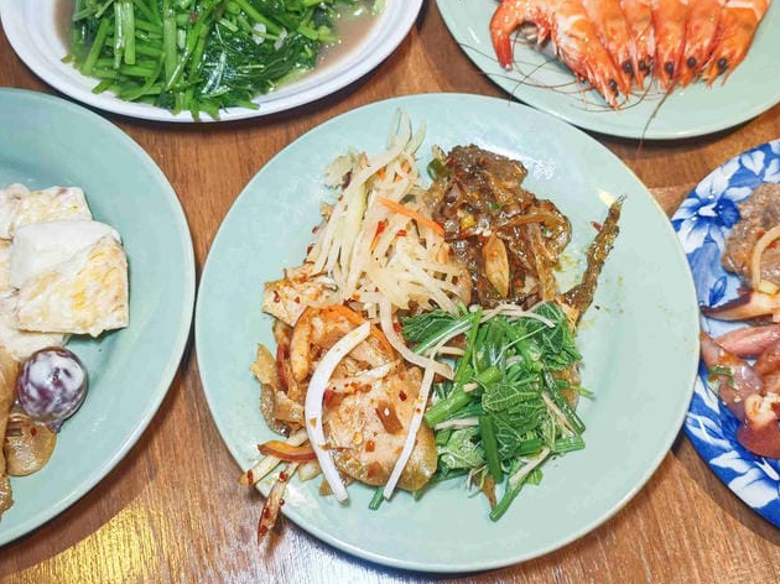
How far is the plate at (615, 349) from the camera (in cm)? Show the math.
Endpoints: (195, 333), (698, 333)
Physical size ≈ 20.9 cm
Size in pixels = 698 - 195 = 503 px
Focal length ≈ 990 px
Distance = focal length × physical size / size in pixels = 990 × 20.9 / 503 = 41.1 cm
